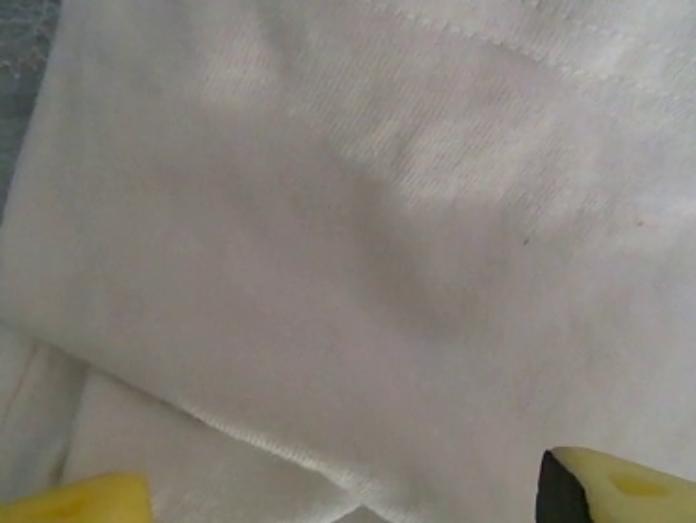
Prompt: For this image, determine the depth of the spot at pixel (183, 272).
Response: The depth is 11 centimeters.

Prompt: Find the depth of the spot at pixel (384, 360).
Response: Roughly 11 centimeters.

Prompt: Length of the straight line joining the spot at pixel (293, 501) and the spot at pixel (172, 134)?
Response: approx 6 centimeters

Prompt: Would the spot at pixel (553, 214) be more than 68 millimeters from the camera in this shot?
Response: Yep.

